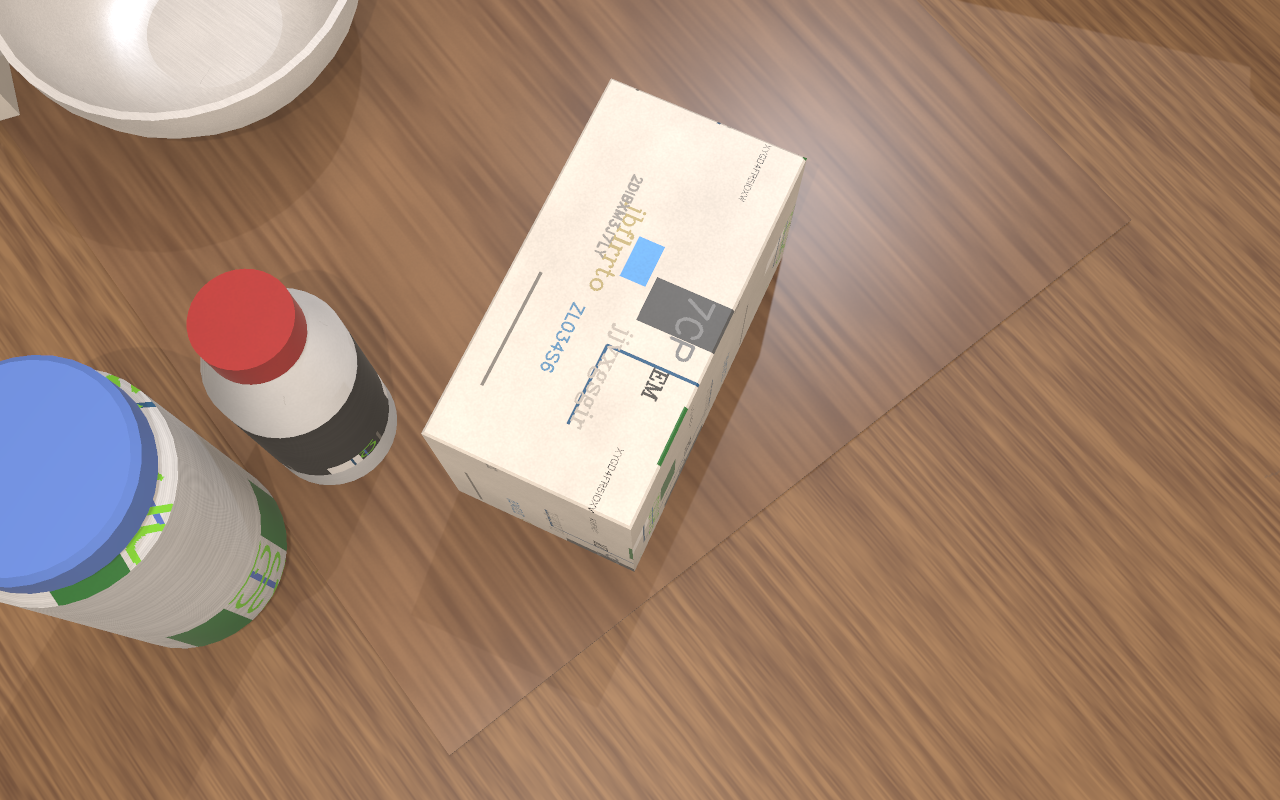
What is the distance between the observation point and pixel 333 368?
0.37 m

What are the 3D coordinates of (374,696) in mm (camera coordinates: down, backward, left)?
(100, -424, 89)

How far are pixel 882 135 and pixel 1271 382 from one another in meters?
0.17

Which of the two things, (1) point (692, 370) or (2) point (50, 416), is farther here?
(1) point (692, 370)

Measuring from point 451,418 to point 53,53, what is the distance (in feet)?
0.76

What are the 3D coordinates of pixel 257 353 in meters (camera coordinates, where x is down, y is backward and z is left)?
(-0.013, -0.344, 0.105)

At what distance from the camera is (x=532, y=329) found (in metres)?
0.38

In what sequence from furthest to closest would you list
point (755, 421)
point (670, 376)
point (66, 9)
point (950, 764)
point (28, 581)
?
point (66, 9) > point (755, 421) > point (950, 764) > point (670, 376) > point (28, 581)

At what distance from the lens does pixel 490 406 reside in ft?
1.22

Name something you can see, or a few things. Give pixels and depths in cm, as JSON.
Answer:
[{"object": "jar", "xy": [126, 512], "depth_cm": 31.1}]

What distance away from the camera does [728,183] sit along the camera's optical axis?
0.39 metres

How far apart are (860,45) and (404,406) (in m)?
0.23

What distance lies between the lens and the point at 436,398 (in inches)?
17.80

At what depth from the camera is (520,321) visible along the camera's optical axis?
1.240ft

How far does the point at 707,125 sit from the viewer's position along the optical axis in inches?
15.61

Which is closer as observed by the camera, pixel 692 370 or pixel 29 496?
pixel 29 496

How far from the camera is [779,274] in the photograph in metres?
0.47

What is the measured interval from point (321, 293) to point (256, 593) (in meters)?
0.12
